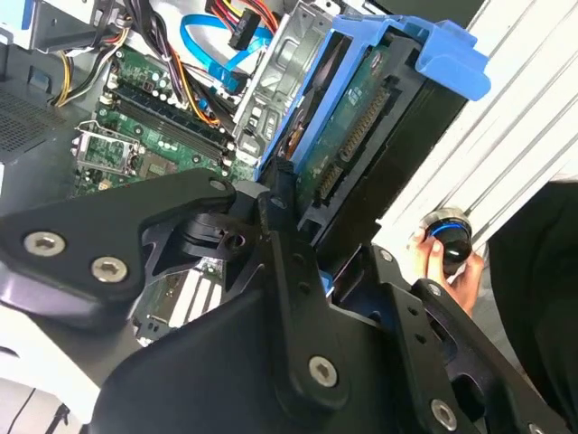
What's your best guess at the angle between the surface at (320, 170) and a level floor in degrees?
85
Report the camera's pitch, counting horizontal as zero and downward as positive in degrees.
59
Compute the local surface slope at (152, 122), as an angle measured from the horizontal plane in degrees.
34
